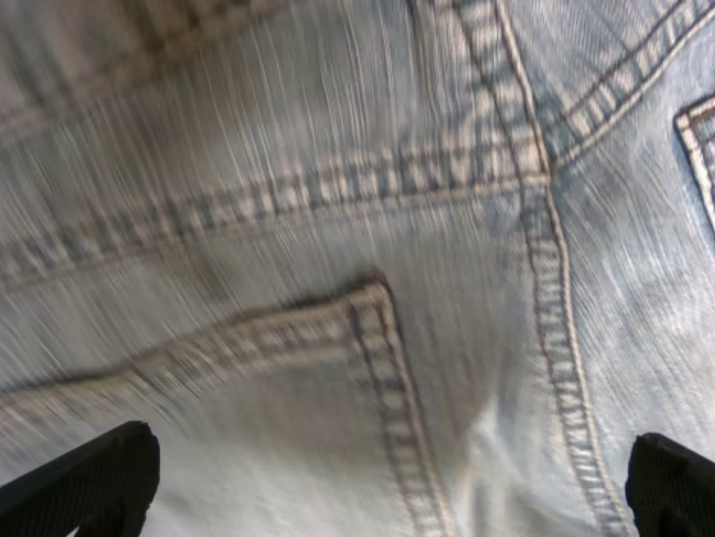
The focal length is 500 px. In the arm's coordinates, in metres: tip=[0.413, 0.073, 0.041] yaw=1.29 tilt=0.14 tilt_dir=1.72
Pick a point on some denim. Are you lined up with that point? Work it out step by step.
Denim: pixel (413, 243)
Spot straight below the gripper: (371, 328)
Gap right in the image: about 0.011 m
Gap up in the image: about 0.025 m
Image right, in the arm's axes = (cos(yaw), sin(yaw)) = (cos(1.29), sin(1.29)) = (0.277, 0.961)
Image up, in the arm's axes = (-sin(yaw), cos(yaw)) = (-0.961, 0.277)
Move = gap right * image right + gap up * image up = 0.011 * (0.277, 0.961) + 0.025 * (-0.961, 0.277) = (-0.021, 0.017) m
New position = tip + move = (0.413, 0.073) + (-0.021, 0.017) = (0.392, 0.090) m
Distance to move = sqrt((-0.021)^2 + 0.017^2) = 0.027 m
Lined up (within 0.02 m)? 0.027 >= 0.02, so no
